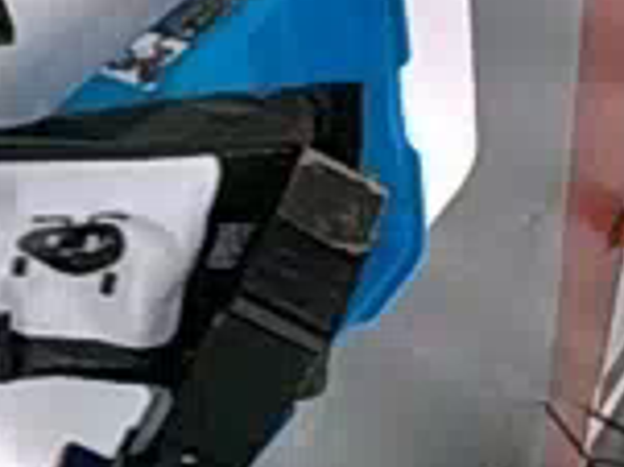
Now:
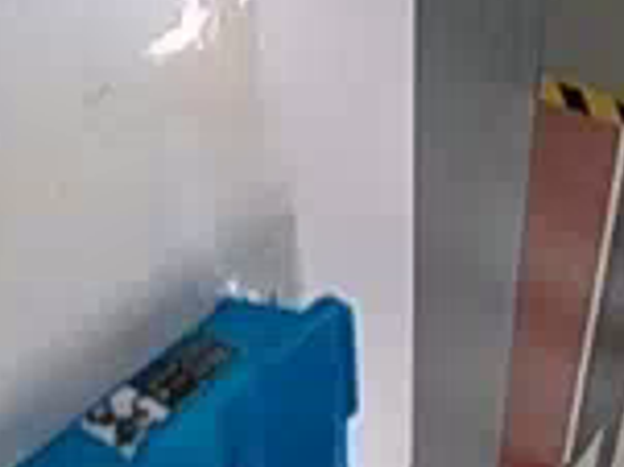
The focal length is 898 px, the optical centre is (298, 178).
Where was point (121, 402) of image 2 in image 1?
[143, 47]
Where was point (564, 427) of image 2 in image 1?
out of view
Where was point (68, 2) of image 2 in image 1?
out of view
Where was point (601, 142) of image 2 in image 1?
out of view
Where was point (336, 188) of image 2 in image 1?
out of view
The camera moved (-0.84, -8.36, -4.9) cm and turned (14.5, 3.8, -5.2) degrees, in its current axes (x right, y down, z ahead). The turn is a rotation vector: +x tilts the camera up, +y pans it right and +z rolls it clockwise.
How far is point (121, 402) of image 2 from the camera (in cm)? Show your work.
In image 1: (143, 47)
Lens distortion: small
Corrected for the turn = (143, 47) rotated by (-14.5, -3.8, 5.2) degrees = (84, 259)
Parallax in y = 259 − 402 = -143 px
Pixels from centre = 259 − 178 = 81 px
Depth = (focal length × move down − pixels from centre × move ahead) ÷ parallax = (898 × (-8.36) − 81 × (-4.9)) ÷ (-143) = (-7507.28 − (-396.9)) ÷ (-143) = -7110.38 ÷ (-143) = 49.7 cm
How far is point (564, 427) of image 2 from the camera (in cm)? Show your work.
In image 1: out of view, so can't triangulate
Depth by eye ≈ 461.5 cm
